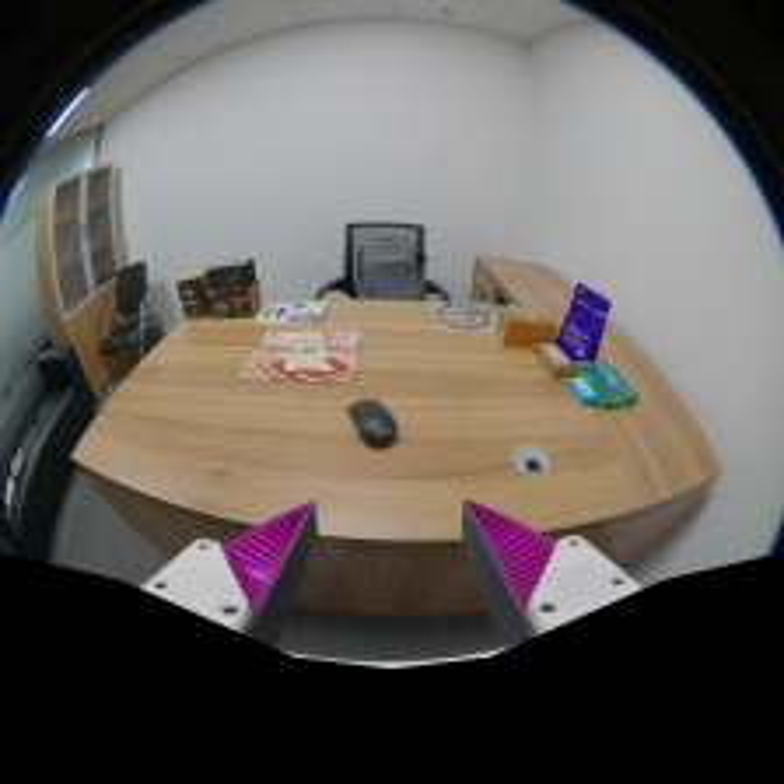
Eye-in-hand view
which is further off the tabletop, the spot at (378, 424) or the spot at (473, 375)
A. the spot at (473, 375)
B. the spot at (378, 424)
B
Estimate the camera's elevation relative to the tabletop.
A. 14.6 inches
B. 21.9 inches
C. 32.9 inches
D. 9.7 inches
A
